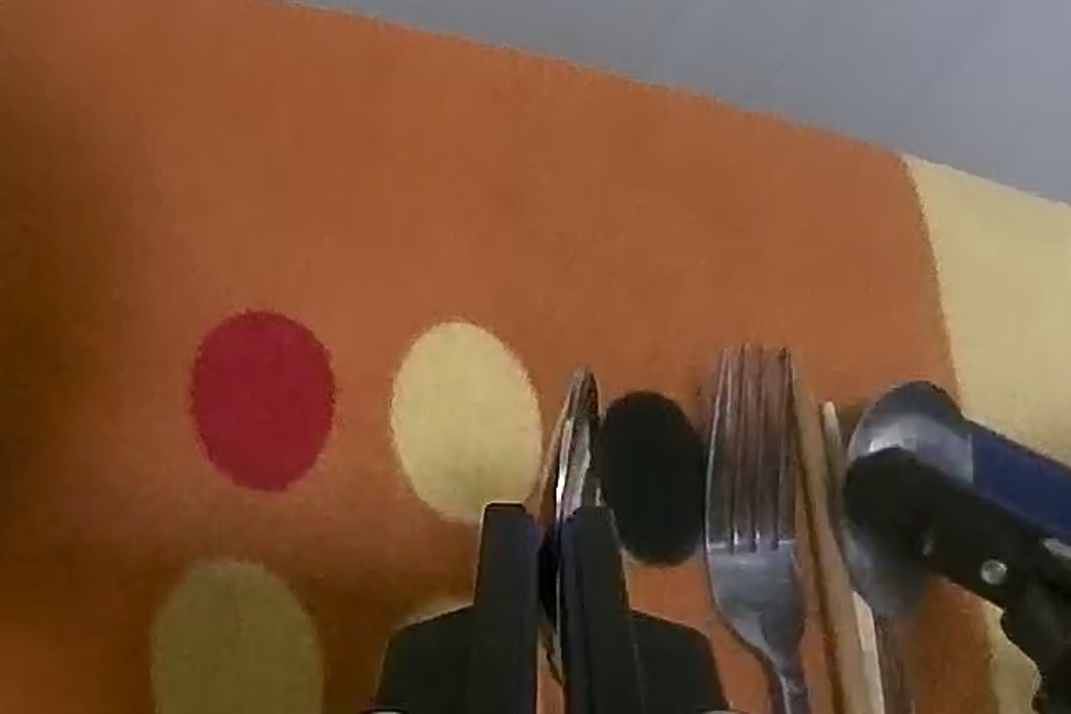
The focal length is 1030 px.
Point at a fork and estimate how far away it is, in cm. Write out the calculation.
Location: (752, 400)
Edges: (742, 346), (759, 662)
Size in pixels = √((759 − 742)² + (662 − 346)²) = 316 px
True size ≈ 6.8 cm
Depth = focal length × true size / size in pixels = 1030 × 6.8 / 316 = 22.2 cm
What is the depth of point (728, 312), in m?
0.237
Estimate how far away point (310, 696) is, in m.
0.166
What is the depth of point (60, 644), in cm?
15.4
